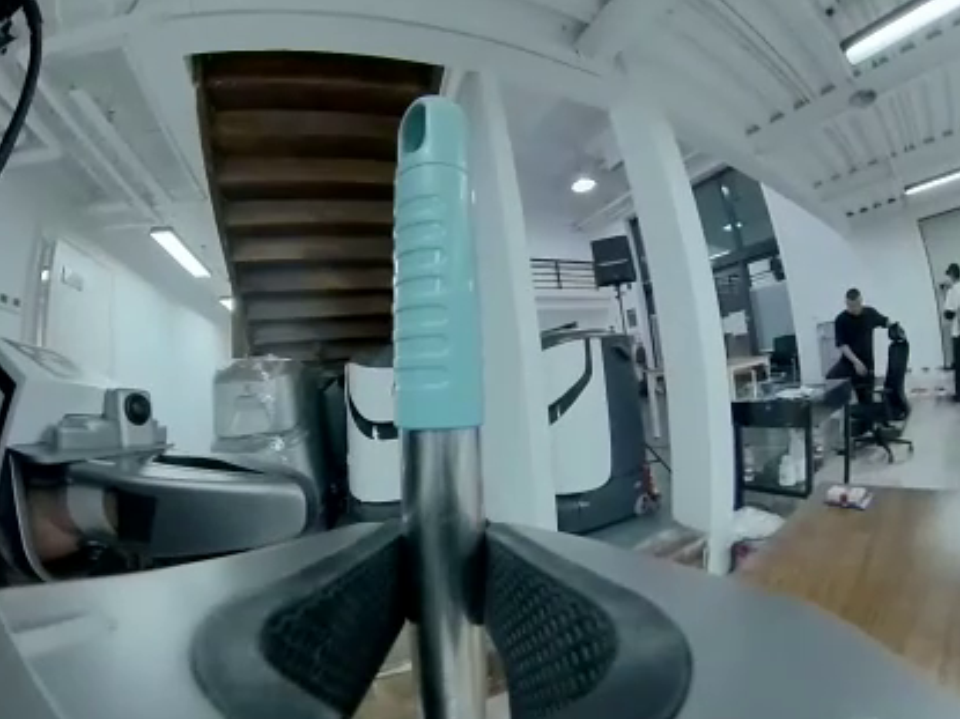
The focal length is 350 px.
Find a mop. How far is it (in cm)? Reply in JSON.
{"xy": [429, 304], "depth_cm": 9.1}
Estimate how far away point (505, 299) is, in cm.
141.1
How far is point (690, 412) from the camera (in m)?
1.440
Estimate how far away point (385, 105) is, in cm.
163.1
